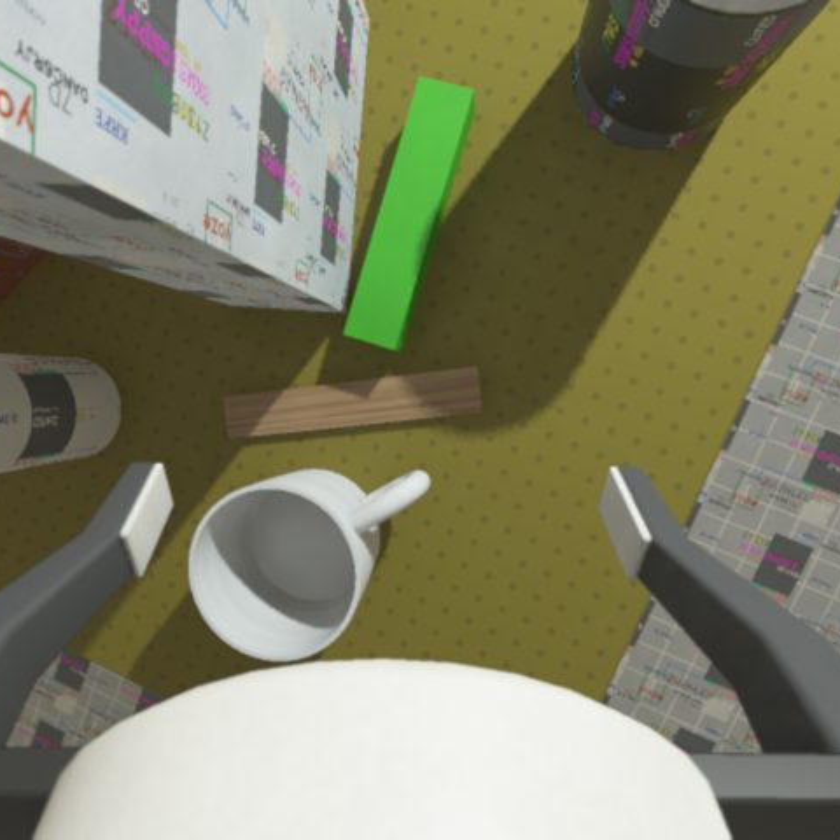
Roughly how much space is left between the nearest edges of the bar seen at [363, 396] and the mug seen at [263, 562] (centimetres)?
2
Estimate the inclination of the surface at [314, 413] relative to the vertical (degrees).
90
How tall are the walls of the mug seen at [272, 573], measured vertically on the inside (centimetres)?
6
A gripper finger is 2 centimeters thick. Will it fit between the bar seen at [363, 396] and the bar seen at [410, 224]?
no
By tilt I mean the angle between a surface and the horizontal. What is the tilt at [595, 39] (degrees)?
90
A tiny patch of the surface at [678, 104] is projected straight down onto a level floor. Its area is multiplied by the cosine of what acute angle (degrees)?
90
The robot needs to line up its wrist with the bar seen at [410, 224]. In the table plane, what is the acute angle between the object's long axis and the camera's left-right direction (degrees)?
73
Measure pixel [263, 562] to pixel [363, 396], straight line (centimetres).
10
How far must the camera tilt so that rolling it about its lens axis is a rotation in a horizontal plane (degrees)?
7
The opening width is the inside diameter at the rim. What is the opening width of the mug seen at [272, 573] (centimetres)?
7
